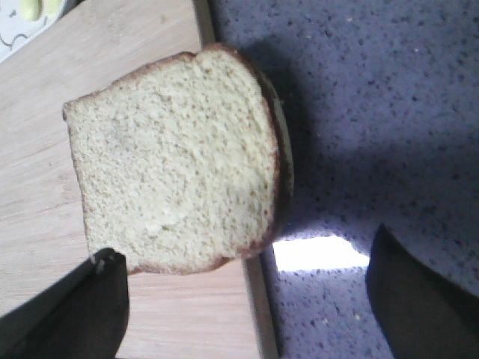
In the direction the gripper is pointing, how far off is the bread at (182,152) in centimeters? Reply in plain English.
=> For the fingertips to be even with the bread at (182,152), the arm must advance 8.0 cm.
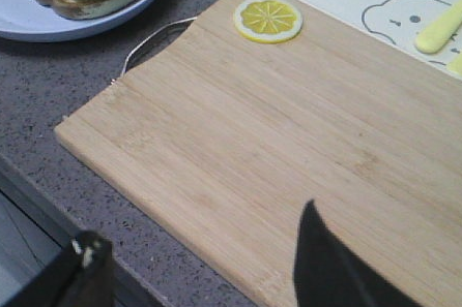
In the direction the gripper is pointing, how far off is the yellow lemon at (266,20) in centimeters? Reply in plain English.
=> For the fingertips to be even with the yellow lemon at (266,20), the arm must advance 34.1 cm.
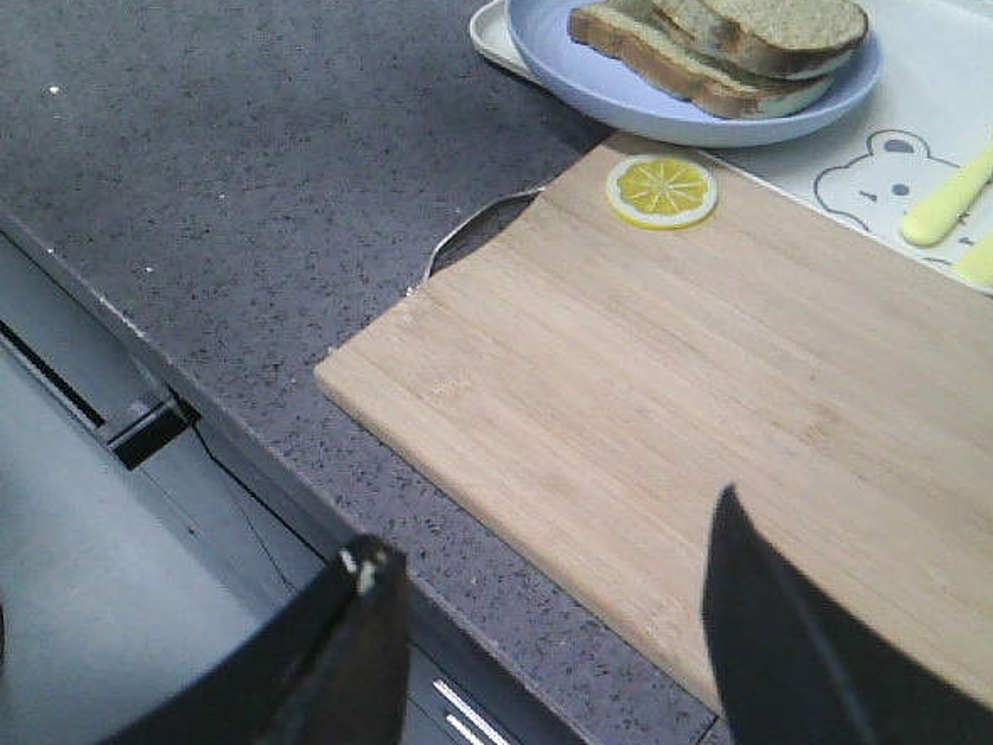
In the direction the gripper is pointing, how far off is the bread at (616,26) in centimeters? Reply in plain English.
=> For the fingertips to be even with the bread at (616,26), the arm must advance 43.9 cm.
